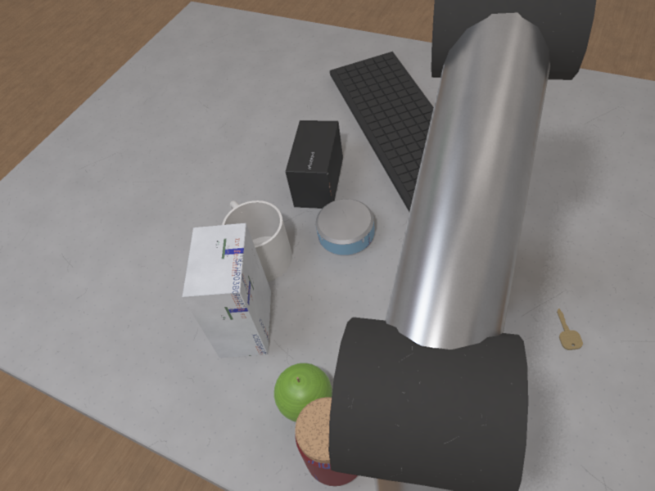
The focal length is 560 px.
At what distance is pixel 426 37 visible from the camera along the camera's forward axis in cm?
269.6

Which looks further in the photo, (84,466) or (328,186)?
(84,466)

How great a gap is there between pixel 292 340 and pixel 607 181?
0.53 meters

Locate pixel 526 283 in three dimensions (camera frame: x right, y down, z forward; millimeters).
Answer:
(267, 51, 750)

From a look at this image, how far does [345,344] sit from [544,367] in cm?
48.7

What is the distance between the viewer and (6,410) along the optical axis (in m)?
1.76

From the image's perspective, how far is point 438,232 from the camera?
29.0cm

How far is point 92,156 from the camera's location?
1010mm

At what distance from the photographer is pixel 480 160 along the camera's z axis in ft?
0.97

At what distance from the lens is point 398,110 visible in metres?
0.96

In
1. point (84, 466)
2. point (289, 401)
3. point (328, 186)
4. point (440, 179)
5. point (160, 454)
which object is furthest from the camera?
point (84, 466)

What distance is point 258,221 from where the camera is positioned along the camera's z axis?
817 millimetres

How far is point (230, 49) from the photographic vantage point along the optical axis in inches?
45.89

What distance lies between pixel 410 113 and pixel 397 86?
7.8cm

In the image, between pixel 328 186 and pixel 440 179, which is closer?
pixel 440 179

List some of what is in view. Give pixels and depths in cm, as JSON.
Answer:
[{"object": "can", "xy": [345, 227], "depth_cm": 80.0}, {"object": "box", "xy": [228, 290], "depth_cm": 61.0}, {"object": "mug", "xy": [261, 231], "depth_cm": 83.5}]

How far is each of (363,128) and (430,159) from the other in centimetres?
65.7

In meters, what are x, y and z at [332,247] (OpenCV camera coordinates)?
(0.006, 0.003, 0.801)
